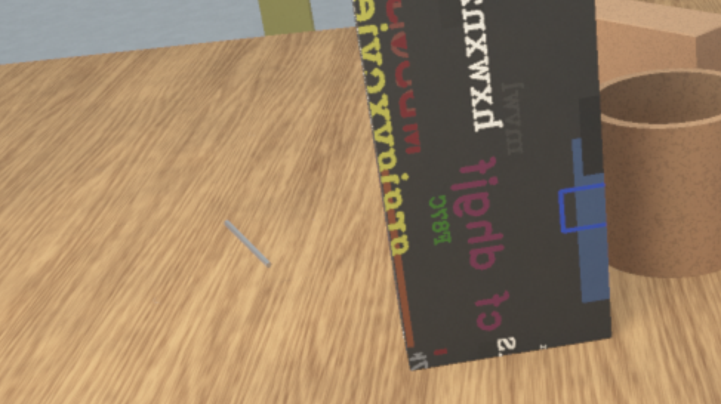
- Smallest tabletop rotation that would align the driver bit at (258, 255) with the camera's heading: 22 deg
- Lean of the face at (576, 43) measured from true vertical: 0 deg
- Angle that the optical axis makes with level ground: 24 deg
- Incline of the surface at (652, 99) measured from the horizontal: 90 deg
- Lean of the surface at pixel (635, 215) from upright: 1 deg
